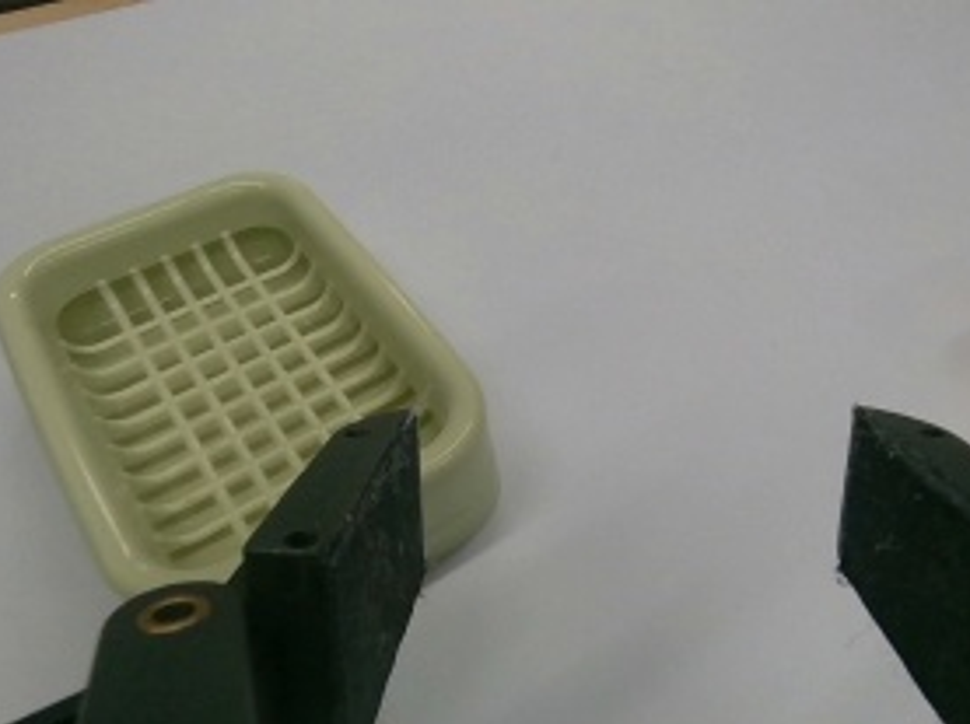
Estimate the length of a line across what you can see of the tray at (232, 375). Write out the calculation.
True size ≈ 8.6 cm
Edges: (61, 478), (441, 335)
Size in the image = √((441 - 61)² + (478 - 335)²) = 406 px
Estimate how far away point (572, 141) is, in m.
0.285
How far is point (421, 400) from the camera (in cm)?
18.2
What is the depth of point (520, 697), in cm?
16.2
